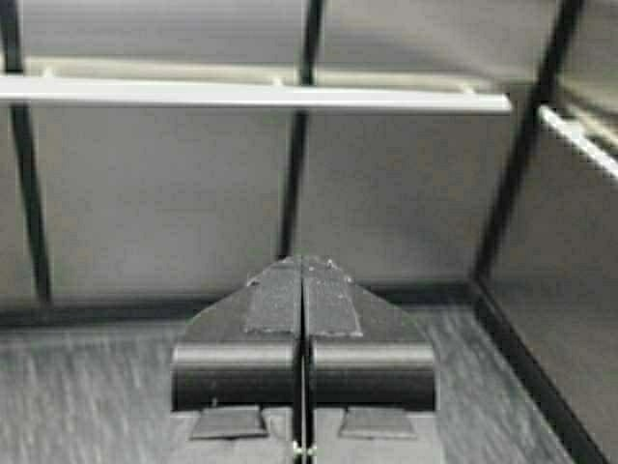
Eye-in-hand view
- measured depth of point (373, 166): 113 cm.
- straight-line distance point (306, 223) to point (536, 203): 42 cm.
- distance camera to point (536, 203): 116 cm.
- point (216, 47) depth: 94 cm.
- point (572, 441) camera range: 110 cm.
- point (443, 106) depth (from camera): 104 cm.
